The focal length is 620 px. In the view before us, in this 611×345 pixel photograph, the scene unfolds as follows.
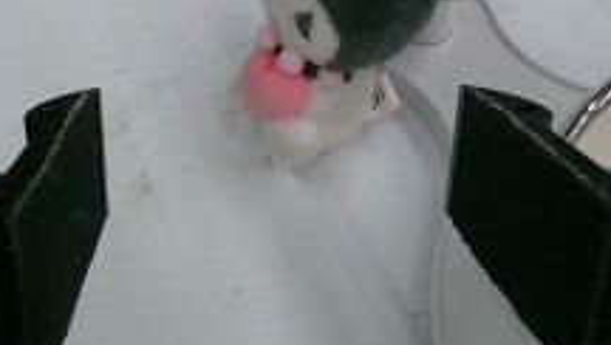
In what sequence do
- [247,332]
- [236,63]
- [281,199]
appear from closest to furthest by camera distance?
[247,332] → [281,199] → [236,63]

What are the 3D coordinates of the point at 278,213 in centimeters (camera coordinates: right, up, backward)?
(-1.2, -1.6, -25.2)

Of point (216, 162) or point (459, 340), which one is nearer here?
point (459, 340)

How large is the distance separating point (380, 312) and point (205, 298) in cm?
6.5

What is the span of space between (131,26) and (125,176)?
0.285ft

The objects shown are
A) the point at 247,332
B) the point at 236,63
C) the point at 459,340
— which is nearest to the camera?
the point at 459,340

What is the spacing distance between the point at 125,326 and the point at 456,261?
0.407ft

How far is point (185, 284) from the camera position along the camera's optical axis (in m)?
0.24

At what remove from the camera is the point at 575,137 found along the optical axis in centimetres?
16.8

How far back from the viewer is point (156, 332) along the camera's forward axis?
0.23 m

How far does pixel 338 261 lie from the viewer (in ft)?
0.79

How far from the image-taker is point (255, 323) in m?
0.23

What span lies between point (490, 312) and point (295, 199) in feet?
0.27

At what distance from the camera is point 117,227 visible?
0.25 m

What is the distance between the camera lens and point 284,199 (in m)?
0.25

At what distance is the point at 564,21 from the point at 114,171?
0.668ft

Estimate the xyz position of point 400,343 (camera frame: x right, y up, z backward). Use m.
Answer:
(0.032, -0.059, -0.227)

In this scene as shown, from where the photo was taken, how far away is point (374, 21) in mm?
195

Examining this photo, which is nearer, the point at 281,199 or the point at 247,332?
the point at 247,332

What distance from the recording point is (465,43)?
26.4 cm

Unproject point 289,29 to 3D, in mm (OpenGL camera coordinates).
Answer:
(-6, 48, -206)

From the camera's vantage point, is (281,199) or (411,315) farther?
(281,199)

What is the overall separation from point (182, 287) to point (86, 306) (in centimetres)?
4.0
